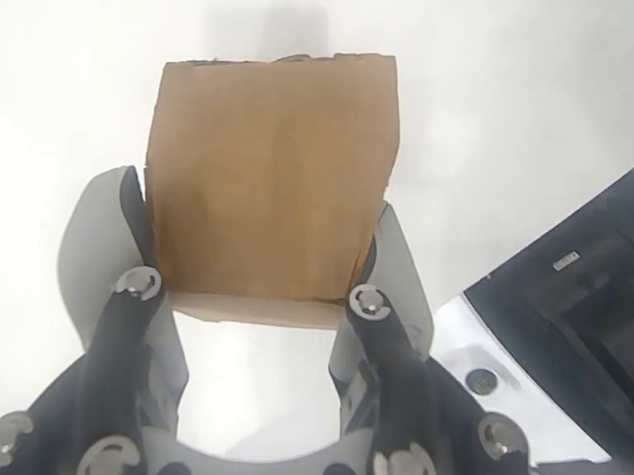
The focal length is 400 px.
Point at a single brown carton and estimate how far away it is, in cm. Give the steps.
Pixel: (279, 129)
Edges: (272, 62), (272, 324)
Span in the image = 324 − 62 = 262 px
Physical span ≈ 8.1 cm
Depth = focal length × physical span ÷ span in the image = 400 × 8.1 ÷ 262 = 12.4 cm
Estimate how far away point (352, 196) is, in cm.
10.8
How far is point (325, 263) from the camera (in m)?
0.107
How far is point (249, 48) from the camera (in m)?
0.225
